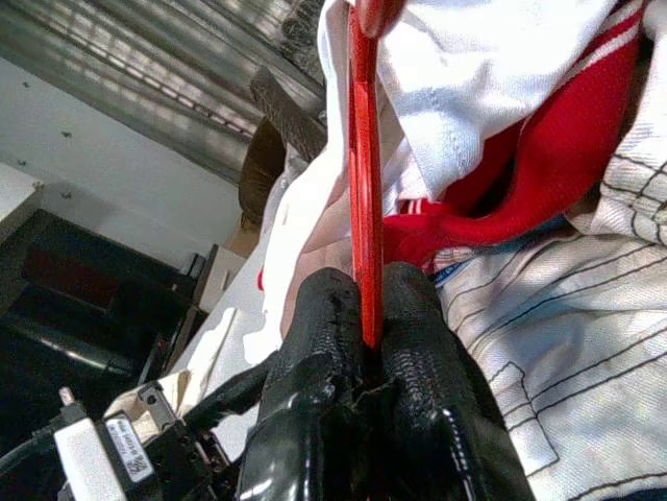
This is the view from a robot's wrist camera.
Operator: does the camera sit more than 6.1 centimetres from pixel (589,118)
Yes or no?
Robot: Yes
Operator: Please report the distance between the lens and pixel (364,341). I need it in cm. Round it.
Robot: 7 centimetres
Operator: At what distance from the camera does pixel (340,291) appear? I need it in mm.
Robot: 77 millimetres
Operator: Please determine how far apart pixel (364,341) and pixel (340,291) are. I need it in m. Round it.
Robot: 0.01 metres
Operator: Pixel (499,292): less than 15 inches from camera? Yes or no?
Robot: Yes
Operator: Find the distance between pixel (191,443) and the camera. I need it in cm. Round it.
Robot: 21 centimetres
